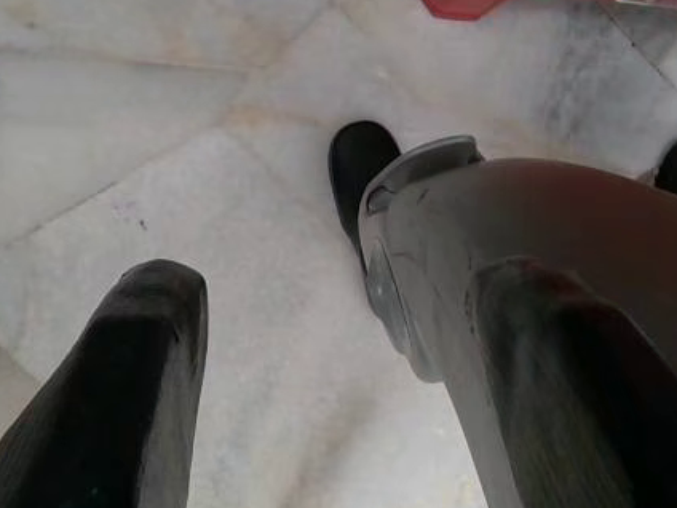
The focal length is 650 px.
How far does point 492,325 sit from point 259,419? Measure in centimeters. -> 59 centimeters
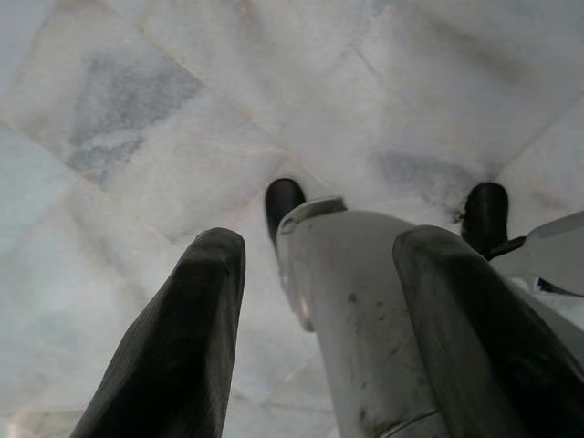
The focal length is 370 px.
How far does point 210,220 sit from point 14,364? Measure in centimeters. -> 46 centimeters
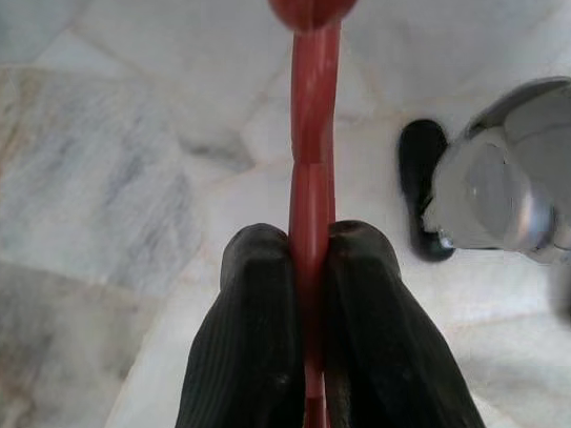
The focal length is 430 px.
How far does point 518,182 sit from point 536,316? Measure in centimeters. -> 48 centimeters
